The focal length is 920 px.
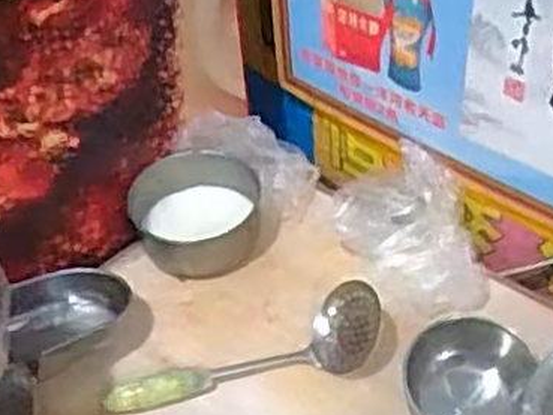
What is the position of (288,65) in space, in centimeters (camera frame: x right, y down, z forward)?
(1.7, -20.6, 132.5)

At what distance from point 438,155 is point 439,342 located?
0.883 ft

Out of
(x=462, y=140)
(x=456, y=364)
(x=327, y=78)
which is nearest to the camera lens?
(x=456, y=364)

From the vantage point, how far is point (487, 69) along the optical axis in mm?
1054

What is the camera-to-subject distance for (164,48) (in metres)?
1.133

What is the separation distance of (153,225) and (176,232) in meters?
0.045

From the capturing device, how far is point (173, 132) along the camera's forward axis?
4.067 ft

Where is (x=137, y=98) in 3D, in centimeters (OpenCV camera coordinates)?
(-17.5, -13.7, 115.4)

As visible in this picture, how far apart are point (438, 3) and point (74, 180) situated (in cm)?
49.9

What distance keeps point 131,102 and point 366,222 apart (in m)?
0.343

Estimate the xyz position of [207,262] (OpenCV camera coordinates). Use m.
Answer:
(-0.088, 0.071, 1.174)

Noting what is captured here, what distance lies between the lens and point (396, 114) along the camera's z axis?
3.947 feet

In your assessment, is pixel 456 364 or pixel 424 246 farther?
pixel 424 246

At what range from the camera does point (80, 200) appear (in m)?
1.177

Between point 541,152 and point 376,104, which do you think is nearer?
point 541,152

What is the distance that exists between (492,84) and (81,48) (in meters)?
0.477

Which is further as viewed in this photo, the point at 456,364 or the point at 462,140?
the point at 462,140

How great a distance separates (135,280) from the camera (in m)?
1.191

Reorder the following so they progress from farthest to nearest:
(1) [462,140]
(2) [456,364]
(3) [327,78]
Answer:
1. (3) [327,78]
2. (1) [462,140]
3. (2) [456,364]

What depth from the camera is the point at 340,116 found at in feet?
4.297

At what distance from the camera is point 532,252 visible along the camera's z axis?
1.204 meters

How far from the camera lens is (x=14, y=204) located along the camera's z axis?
1.109 metres

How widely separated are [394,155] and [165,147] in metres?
0.311
